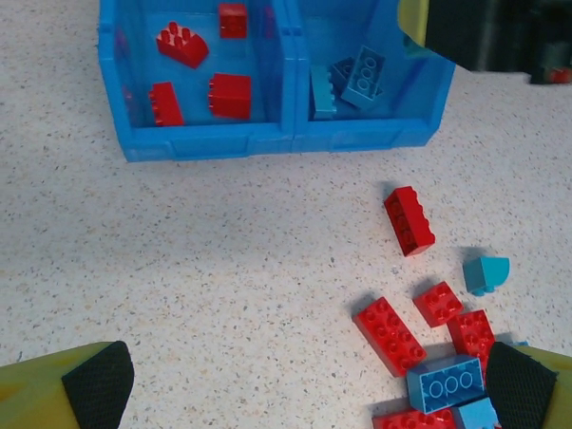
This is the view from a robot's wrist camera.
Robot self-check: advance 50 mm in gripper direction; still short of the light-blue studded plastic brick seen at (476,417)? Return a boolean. True
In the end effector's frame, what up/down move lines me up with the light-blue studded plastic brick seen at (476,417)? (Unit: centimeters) Down: 19.9 cm.
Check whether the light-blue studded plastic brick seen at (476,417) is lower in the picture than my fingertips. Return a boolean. True.
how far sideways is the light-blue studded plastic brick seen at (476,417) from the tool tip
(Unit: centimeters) Right: 13.6 cm.
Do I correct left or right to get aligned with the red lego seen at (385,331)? Right.
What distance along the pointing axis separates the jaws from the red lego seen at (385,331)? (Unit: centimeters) About 17.9 cm.
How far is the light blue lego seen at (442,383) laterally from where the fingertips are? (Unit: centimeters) Right: 11.1 cm.
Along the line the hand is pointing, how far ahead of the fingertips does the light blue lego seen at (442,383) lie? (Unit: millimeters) About 147 mm.
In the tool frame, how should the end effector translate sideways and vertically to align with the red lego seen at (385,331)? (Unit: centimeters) Right: 6.6 cm and down: 15.4 cm.
